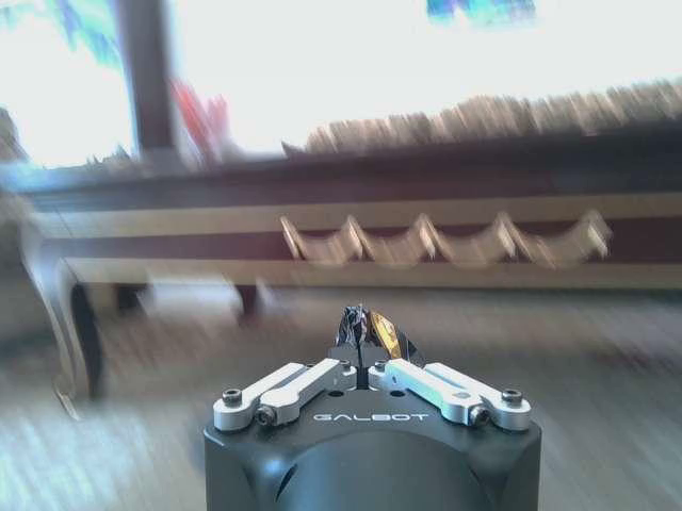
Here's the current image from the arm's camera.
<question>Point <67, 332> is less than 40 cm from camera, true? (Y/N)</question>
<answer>N</answer>
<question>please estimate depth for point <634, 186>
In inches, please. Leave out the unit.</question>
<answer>20.3</answer>
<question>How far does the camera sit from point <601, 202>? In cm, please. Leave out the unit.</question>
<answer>52.8</answer>
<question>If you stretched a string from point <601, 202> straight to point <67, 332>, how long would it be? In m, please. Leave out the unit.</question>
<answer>1.035</answer>
